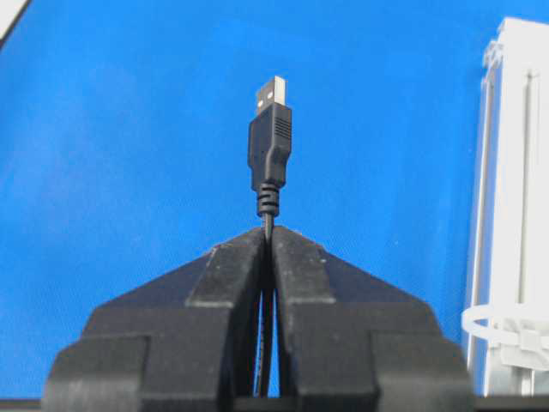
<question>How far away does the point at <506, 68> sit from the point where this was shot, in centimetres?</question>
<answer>27.6cm</answer>
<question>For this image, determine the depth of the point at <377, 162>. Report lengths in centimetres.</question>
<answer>28.6cm</answer>
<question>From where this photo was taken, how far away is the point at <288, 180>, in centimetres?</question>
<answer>28.1cm</answer>
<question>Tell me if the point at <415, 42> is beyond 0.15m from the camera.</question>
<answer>yes</answer>
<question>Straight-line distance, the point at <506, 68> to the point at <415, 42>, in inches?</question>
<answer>2.4in</answer>
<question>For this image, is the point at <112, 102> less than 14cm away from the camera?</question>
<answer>no</answer>
